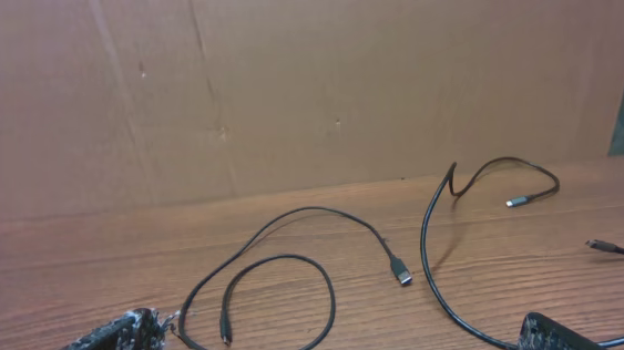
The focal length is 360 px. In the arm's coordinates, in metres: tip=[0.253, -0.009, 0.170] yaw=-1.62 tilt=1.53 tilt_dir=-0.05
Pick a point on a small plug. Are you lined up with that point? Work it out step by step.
Small plug: pixel (398, 266)
Where the gripper would land if lowered vertically: below the image
Gap right in the image ≈ 0.041 m
Gap up in the image ≈ 0.253 m
Image right, in the arm's axes = (cos(yaw), sin(yaw)) = (cos(-1.62), sin(-1.62)) = (-0.049, -0.999)
Image up, in the arm's axes = (-sin(yaw), cos(yaw)) = (0.999, -0.049)
Move = gap right × image right + gap up × image up = 0.041 × (-0.049, -0.999) + 0.253 × (0.999, -0.049) = (0.251, -0.053) m
Goal = tip + move = (0.253, -0.009) + (0.251, -0.053) = (0.504, -0.062) m
Length of the move = √(0.251² + (-0.053)²) = 0.257 m
Lined up (within 0.02 m)? 0.257 ≥ 0.02, so no
